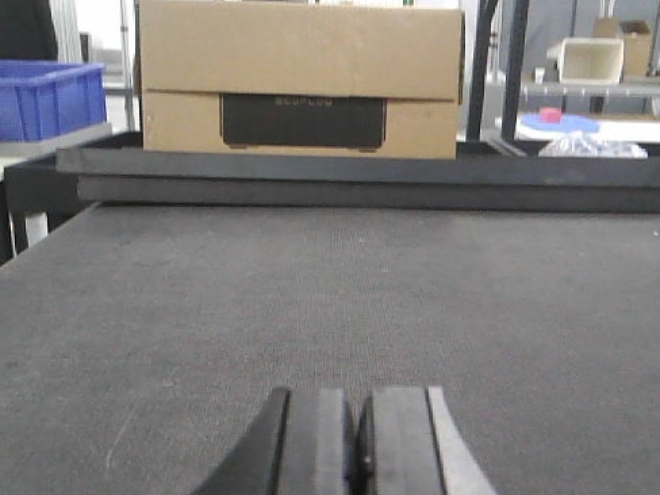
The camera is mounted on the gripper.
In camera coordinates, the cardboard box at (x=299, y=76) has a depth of 95 cm.
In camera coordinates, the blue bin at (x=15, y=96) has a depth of 148 cm.
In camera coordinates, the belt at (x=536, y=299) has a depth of 65 cm.
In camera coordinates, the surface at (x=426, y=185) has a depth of 97 cm.
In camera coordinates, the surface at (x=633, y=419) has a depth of 45 cm.
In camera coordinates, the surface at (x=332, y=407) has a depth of 11 cm.
